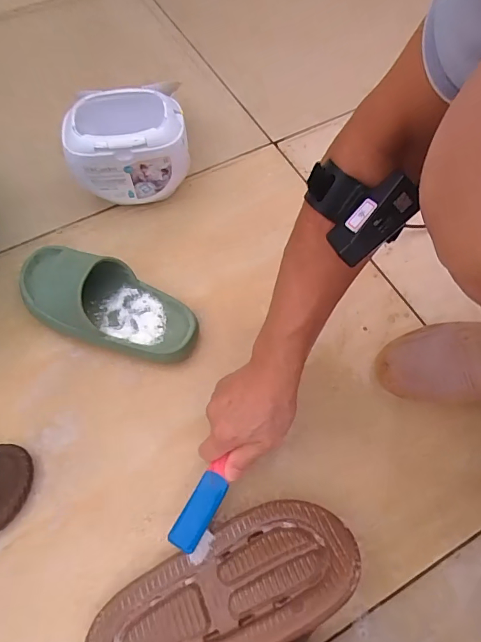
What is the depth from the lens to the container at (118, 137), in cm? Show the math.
Edge pixels: (61, 143), (188, 143)
Actual size across the line of sight ≈ 18.3 cm
Apparent size = 188 − 61 = 127 px
Focal length ≈ 420 px
Distance = focal length × actual size / apparent size = 420 × 18.3 / 127 = 60.5 cm
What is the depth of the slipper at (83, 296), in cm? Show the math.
Edge pixels: (19, 278), (198, 330)
Actual size across the line of sight ≈ 23.4 cm
Apparent size = √((198 − 19)² + (330 − 278)²) = 186 px
Distance = focal length × actual size / apparent size = 420 × 23.4 / 186 = 52.8 cm
